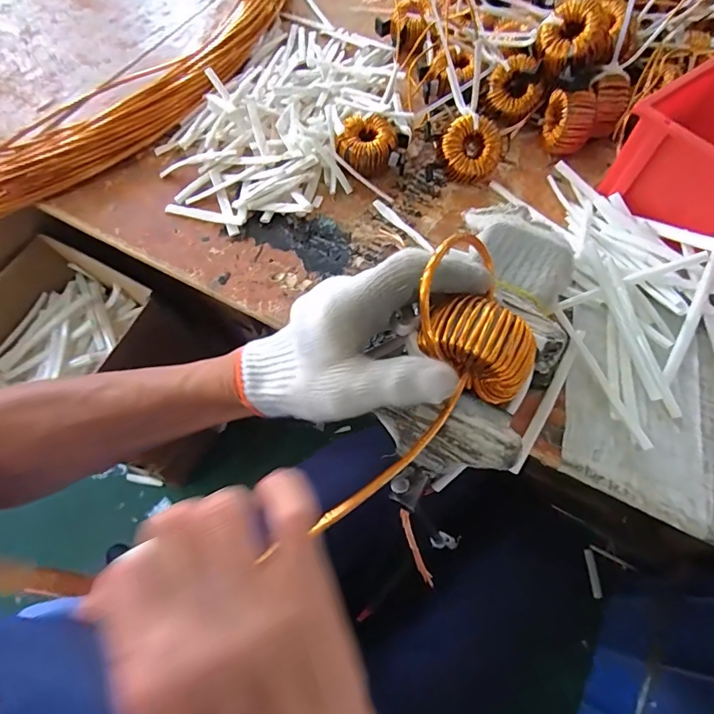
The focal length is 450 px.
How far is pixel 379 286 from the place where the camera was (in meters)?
0.27

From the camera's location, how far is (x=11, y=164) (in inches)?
21.88

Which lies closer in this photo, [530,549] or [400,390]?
[400,390]

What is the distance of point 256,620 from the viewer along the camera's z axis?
0.17 meters

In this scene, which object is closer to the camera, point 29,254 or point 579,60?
point 579,60

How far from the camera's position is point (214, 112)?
0.57 m

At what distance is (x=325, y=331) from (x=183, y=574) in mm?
145

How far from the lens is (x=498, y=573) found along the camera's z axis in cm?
126.4

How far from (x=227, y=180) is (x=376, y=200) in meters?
0.18

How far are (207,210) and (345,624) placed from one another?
0.48 m

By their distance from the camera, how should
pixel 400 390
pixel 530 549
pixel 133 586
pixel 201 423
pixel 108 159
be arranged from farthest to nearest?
pixel 530 549, pixel 108 159, pixel 201 423, pixel 400 390, pixel 133 586

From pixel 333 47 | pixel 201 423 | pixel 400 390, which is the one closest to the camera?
pixel 400 390

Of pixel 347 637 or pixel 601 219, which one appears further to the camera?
pixel 601 219

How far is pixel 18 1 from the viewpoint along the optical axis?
777 millimetres

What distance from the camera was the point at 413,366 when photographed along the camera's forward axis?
248 mm

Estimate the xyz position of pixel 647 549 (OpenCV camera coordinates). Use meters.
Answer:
(0.682, 0.453, 1.053)

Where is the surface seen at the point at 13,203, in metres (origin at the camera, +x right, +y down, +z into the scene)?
(-0.423, -0.189, 0.552)

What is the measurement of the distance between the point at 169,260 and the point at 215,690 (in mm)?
454

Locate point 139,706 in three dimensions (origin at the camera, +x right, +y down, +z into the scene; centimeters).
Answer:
(-8.0, 12.8, 16.4)

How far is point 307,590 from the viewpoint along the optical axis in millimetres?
187

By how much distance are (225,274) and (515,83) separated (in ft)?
1.50

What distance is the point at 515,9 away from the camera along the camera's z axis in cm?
61.5

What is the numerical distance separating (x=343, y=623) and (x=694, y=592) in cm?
90.6
